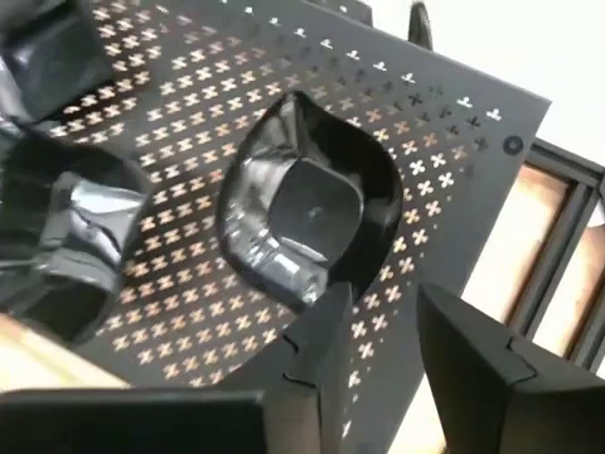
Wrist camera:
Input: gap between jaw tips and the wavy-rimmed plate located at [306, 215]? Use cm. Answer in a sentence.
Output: The Euclidean distance from the gripper fingertips to the wavy-rimmed plate located at [306, 215] is 9.7 cm.
